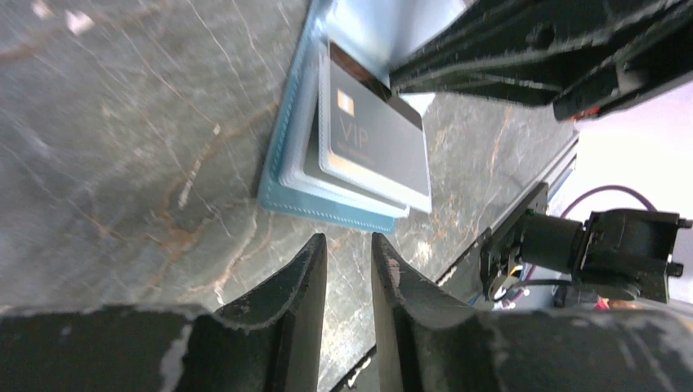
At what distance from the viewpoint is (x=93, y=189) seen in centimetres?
10.7

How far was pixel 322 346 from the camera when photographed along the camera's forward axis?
7.99 inches

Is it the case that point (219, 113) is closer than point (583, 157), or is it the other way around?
point (219, 113)

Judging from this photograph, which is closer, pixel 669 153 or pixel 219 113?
pixel 219 113

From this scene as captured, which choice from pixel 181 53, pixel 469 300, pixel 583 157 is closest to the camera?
pixel 181 53

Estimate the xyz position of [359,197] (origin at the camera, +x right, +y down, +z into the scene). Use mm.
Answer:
(4, 0, 176)

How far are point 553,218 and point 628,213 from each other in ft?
0.234

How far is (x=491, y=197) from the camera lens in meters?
0.358

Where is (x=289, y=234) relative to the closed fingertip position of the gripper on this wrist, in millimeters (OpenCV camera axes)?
(-28, -1, 19)

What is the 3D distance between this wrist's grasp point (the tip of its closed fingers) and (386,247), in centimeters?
2.8

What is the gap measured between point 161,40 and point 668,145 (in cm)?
70.2

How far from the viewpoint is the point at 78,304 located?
0.361 ft

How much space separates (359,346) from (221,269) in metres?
0.124

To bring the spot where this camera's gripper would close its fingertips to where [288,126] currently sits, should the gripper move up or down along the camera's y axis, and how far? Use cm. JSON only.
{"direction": "up", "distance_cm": 4.9}

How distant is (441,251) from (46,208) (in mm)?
257

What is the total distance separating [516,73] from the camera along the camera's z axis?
157mm

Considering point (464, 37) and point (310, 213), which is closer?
point (464, 37)

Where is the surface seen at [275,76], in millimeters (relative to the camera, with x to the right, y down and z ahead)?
(-32, -50, 147)

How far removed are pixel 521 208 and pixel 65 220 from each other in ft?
1.407

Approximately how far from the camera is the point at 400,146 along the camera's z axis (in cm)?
18.5

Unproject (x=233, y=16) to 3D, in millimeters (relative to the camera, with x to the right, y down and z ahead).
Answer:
(-44, -66, 129)

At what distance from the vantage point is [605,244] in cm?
34.2

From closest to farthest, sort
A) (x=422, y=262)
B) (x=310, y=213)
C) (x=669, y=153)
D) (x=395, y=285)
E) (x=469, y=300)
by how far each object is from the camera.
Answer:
(x=395, y=285) < (x=310, y=213) < (x=422, y=262) < (x=469, y=300) < (x=669, y=153)

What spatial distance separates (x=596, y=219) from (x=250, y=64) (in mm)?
385

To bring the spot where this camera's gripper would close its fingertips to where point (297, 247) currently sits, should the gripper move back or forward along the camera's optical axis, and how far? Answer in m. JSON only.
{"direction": "forward", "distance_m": 0.024}

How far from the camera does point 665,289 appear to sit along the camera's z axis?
306 mm

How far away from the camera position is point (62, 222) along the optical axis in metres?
0.103
